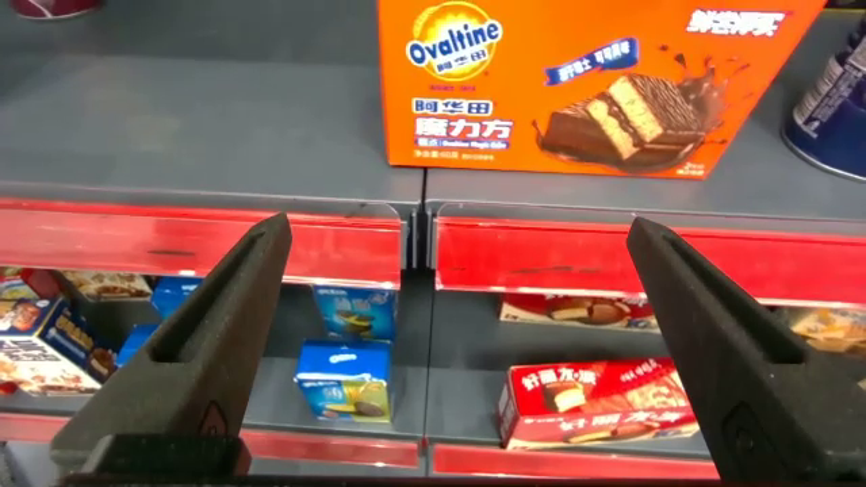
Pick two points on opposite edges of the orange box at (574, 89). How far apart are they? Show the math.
Real size ≈ 17.4 cm
Endpoints: (382, 89), (765, 89)
Apparent size = 765 - 382 = 383 px
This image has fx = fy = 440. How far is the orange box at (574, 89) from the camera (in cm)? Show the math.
Distance = focal length * real size / apparent size = 440 * 17.4 / 383 = 20.0 cm
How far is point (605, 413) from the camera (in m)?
0.457
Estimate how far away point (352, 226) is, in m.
0.227
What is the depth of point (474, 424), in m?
0.549
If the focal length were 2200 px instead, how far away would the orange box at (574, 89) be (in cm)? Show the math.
Distance = focal length * real size / apparent size = 2200 * 17.4 / 383 = 99.9 cm
